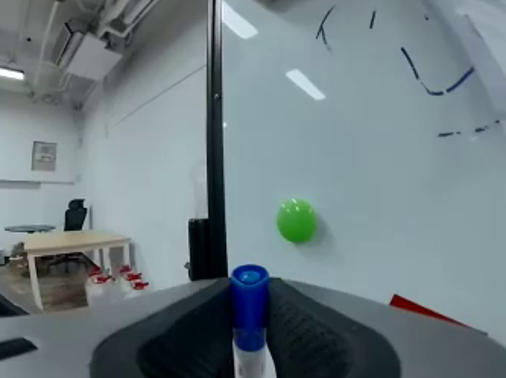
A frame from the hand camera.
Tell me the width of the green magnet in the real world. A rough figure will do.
Approximately 26 millimetres.
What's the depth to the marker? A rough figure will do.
Approximately 103 millimetres.
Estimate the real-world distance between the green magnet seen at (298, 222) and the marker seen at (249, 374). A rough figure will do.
Approximately 96 millimetres.
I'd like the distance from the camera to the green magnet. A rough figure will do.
Approximately 144 millimetres.
